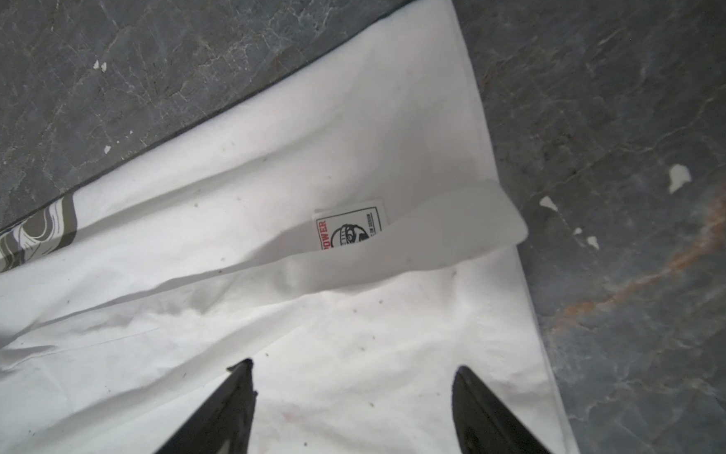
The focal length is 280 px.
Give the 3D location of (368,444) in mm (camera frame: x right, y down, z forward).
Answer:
(3, 117, 163)

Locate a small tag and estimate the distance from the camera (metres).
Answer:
[348, 226], 0.152 metres

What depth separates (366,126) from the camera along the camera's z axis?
0.470 ft

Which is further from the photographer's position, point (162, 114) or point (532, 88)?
point (162, 114)

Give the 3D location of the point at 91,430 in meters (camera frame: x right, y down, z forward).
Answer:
(-0.217, 0.152, 0.221)

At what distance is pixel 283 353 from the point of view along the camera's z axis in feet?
0.556

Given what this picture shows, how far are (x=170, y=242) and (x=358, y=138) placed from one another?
140mm

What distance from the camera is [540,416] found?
5.58 inches

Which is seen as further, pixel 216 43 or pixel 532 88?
pixel 216 43

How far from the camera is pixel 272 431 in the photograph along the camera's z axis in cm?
17.9

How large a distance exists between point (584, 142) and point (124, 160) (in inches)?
10.56

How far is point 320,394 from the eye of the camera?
0.547 feet

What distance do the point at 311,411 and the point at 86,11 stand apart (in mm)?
288

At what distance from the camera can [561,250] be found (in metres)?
0.131

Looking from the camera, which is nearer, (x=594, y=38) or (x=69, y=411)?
(x=594, y=38)

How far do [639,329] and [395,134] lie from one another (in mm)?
138

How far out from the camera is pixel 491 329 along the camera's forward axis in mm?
142

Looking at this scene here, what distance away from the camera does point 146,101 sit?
0.176 meters
